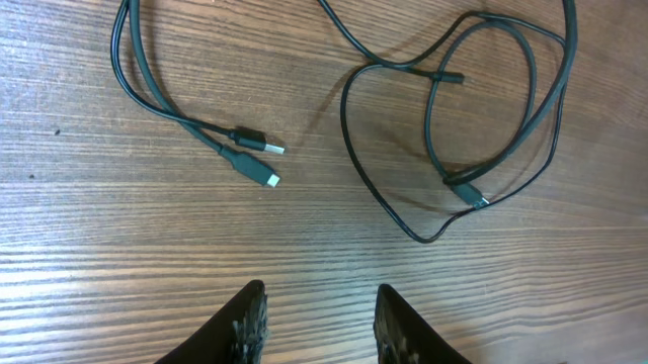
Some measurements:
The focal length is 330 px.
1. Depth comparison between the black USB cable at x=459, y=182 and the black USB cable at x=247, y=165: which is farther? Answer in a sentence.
The black USB cable at x=459, y=182 is more distant.
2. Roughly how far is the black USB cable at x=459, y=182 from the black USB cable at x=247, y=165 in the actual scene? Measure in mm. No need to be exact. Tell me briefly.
Straight line: 177 mm.
